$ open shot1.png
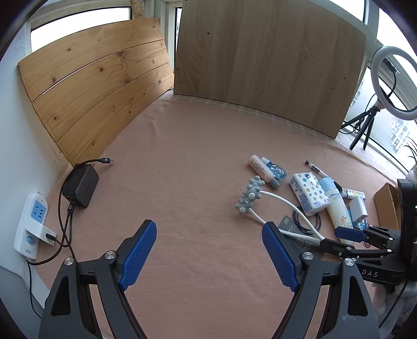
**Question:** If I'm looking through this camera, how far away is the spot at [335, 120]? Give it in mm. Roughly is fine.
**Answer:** 361 mm.

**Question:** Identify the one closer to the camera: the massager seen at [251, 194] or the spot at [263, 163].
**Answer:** The massager seen at [251, 194].

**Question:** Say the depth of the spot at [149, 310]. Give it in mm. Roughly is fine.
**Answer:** 137 mm.

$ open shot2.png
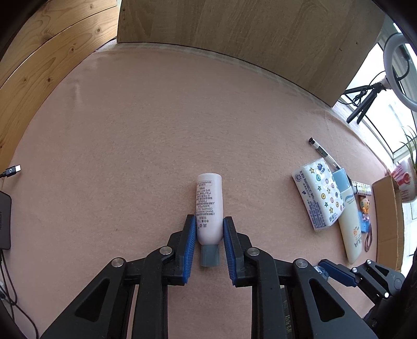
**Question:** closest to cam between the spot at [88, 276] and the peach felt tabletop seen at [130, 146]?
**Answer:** The spot at [88, 276].

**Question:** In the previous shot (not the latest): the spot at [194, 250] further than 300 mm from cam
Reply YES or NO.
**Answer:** NO.

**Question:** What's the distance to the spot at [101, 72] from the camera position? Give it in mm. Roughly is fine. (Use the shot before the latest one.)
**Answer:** 220 mm.

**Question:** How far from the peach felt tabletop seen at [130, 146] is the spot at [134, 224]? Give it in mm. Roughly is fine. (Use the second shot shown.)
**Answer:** 72 mm.

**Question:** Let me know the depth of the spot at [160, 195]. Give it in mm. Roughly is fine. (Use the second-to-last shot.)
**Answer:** 236 mm.

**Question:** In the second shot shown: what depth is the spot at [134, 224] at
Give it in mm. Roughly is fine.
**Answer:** 113 mm.

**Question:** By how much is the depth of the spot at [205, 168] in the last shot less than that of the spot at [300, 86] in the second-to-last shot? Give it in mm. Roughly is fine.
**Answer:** 193 mm.

